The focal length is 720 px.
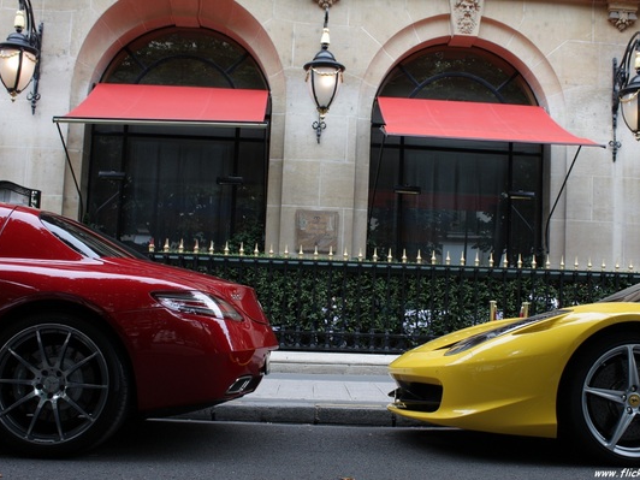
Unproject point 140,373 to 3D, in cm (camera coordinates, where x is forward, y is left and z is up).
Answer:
(424, 105, -78)

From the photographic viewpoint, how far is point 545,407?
4.13 m

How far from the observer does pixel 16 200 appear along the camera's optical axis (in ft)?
34.2

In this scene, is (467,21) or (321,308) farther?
(467,21)

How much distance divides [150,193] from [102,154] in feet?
3.76

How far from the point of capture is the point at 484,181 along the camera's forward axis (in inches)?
529

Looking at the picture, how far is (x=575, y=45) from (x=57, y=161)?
364 inches

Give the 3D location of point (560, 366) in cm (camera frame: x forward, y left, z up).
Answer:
(414, -140, -74)

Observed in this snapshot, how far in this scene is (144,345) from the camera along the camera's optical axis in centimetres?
421

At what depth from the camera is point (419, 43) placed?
12800mm

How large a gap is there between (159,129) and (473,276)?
6984 millimetres

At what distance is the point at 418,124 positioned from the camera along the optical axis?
11.4 meters

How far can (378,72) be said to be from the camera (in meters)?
12.7

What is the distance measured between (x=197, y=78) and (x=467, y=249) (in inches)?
233

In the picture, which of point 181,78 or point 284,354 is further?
point 181,78

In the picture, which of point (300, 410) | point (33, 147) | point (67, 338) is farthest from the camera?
point (33, 147)

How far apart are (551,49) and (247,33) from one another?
546cm

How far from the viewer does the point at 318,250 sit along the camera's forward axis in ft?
38.9

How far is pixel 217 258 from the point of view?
901 cm

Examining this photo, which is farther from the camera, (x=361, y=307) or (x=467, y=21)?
(x=467, y=21)

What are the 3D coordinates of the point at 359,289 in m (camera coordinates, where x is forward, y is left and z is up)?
(8.90, -0.49, -0.61)

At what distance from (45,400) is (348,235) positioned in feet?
26.7

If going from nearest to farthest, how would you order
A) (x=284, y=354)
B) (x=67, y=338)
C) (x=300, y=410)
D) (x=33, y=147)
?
(x=67, y=338) → (x=300, y=410) → (x=284, y=354) → (x=33, y=147)
